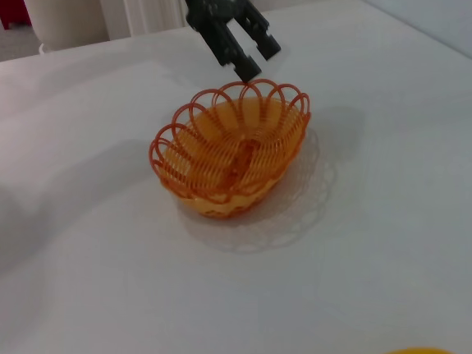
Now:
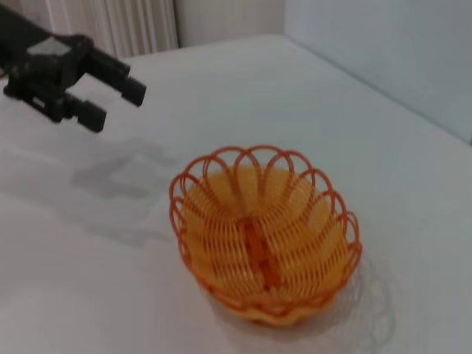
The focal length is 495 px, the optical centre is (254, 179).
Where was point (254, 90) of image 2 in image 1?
[331, 50]
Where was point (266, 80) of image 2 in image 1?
[342, 40]
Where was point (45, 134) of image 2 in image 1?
[135, 92]
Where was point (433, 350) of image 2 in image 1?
out of view
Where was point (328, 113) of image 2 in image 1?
[407, 72]
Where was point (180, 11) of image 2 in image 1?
out of view
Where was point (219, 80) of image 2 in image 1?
[295, 41]
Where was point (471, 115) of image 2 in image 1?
out of view
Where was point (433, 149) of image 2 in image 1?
out of view
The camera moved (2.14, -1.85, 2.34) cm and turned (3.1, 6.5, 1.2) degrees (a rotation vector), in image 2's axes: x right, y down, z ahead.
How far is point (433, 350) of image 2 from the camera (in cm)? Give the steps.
In image 1: out of view, so can't triangulate
Depth ≈ 30.9 cm
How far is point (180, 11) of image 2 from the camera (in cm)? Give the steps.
In image 1: out of view, so can't triangulate
Depth ≈ 153.2 cm
